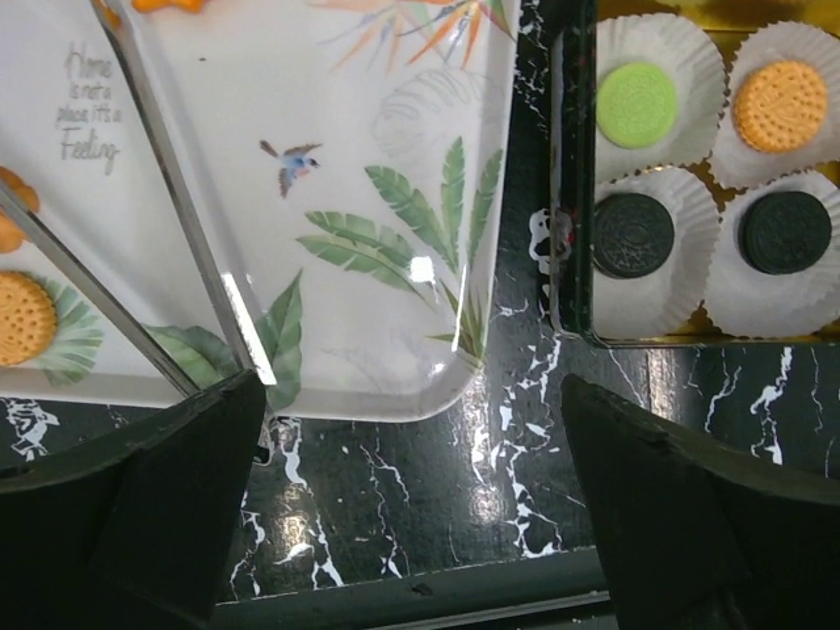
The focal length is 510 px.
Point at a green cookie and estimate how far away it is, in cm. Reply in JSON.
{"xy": [637, 104], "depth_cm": 27.1}
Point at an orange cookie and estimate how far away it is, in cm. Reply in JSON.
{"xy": [778, 105], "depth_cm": 27.2}
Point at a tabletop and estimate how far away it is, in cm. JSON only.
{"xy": [394, 512], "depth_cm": 29.4}
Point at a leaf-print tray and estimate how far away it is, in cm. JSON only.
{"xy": [355, 328], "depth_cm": 27.8}
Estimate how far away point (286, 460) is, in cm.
28.7
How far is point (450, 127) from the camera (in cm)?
27.3
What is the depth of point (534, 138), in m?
0.281
